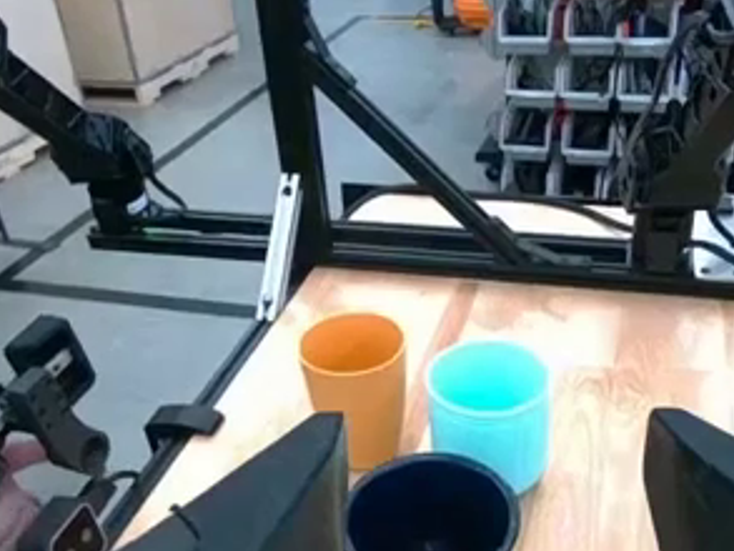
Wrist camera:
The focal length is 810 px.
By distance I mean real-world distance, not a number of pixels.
Give me the direct distance from pixel <427, 8> to pixel <382, 439>. Answer: 4.95 metres or so.
Camera distance of pixel <266, 191>? Answer: Roughly 3.16 metres from the viewpoint.
Looking at this photo, what's the depth of pixel <113, 419>? Answer: 2.07 metres or so.
Pixel <354, 417> — depth? Answer: Somewhere near 0.56 metres.
how much farther is pixel <427, 8> compared to pixel <382, 439> Answer: 4.59 metres more distance.
